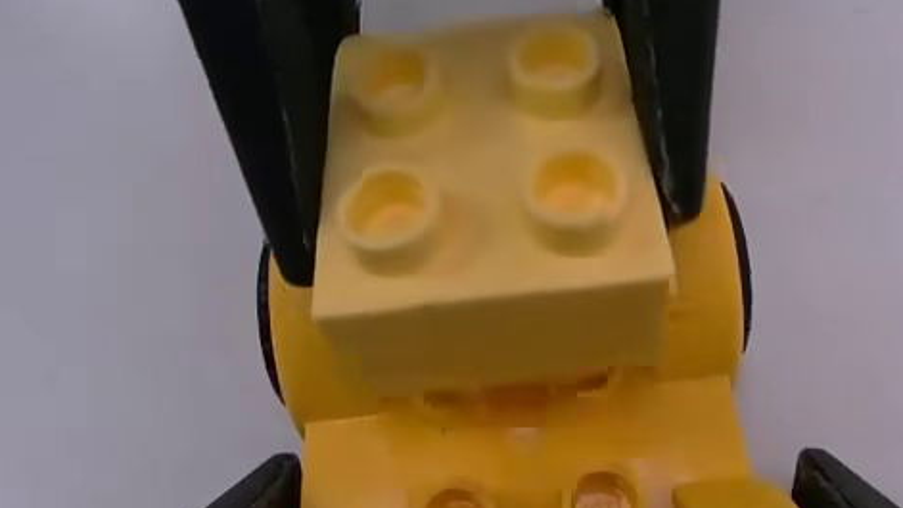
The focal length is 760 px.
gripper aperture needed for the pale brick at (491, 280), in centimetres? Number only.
3.3
